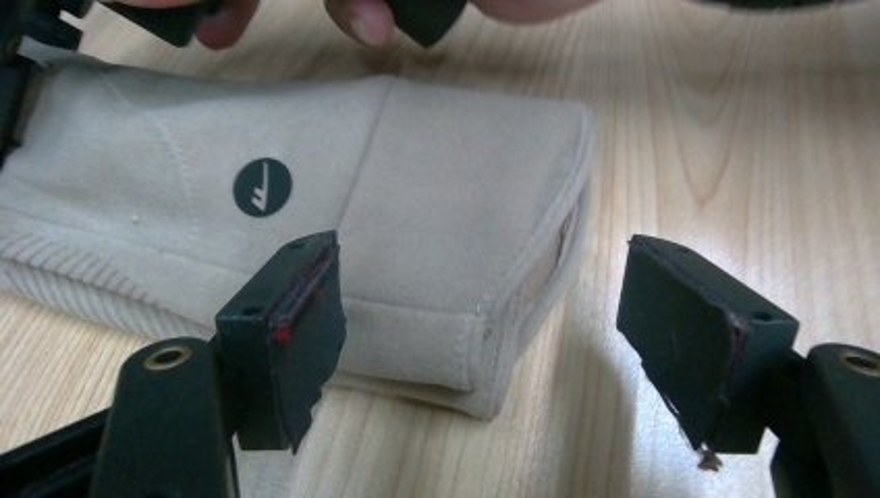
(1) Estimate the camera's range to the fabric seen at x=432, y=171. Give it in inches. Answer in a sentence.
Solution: The fabric seen at x=432, y=171 appears at a camera distance of 5 in.
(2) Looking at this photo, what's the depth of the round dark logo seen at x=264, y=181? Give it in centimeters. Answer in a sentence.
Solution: The distance between the lens and the round dark logo seen at x=264, y=181 is 13 cm.
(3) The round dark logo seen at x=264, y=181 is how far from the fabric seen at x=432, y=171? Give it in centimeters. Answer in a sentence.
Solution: From the fabric seen at x=432, y=171 to the round dark logo seen at x=264, y=181 it is 5 cm.
